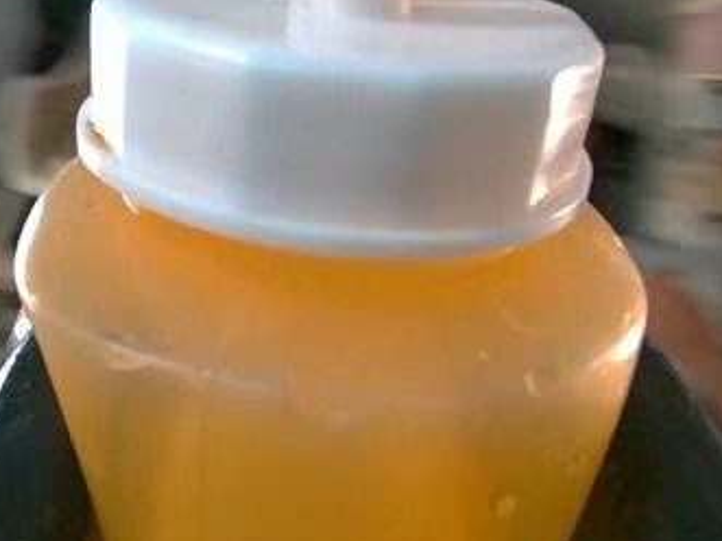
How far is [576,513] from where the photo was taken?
0.217ft

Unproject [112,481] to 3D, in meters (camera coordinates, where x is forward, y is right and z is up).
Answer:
(0.058, -0.017, -0.014)

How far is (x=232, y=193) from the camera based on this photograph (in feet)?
0.188

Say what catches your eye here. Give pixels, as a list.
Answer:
- bottle (332, 452)

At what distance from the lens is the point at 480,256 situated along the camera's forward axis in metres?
0.062

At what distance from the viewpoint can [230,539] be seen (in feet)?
0.192

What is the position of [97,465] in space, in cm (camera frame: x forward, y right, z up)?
(5.8, -1.8, -1.3)

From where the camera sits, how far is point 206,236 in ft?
0.194

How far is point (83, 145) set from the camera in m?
0.062

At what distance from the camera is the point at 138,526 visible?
5.9 cm

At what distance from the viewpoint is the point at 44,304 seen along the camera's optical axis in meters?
0.059

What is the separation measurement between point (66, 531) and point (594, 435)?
36 millimetres
